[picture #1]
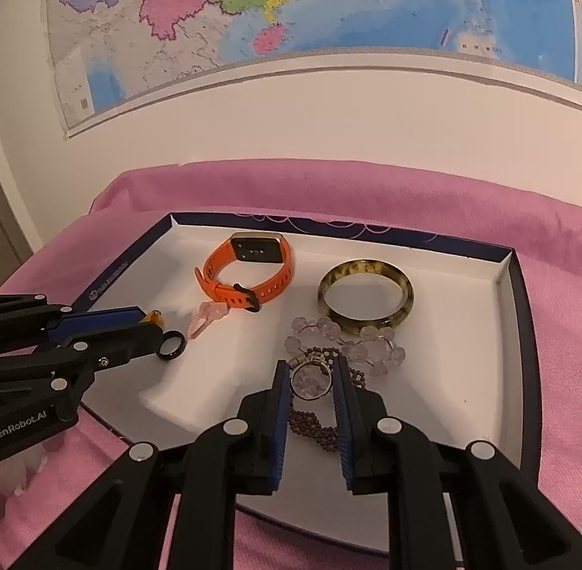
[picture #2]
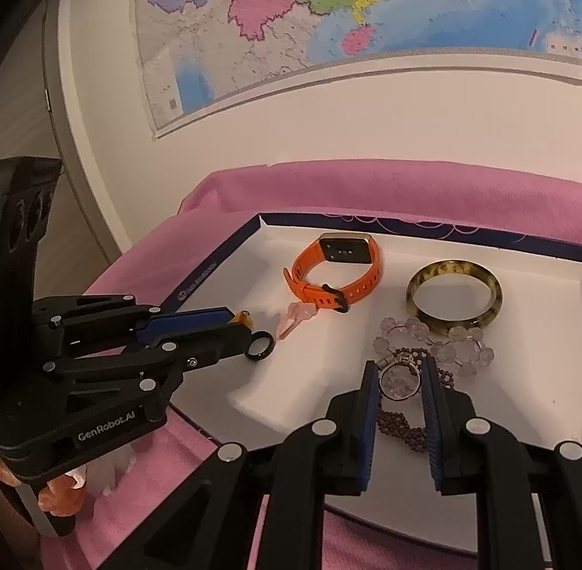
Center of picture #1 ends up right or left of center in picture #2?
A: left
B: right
B
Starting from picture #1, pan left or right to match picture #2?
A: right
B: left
B
